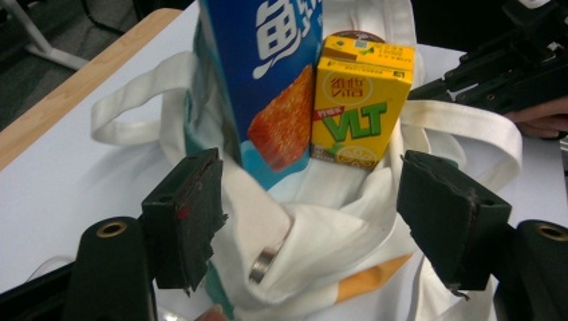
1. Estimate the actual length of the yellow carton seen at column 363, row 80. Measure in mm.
104 millimetres.
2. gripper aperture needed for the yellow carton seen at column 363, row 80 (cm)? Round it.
6 centimetres.
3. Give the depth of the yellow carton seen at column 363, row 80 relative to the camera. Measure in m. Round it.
0.20 metres.
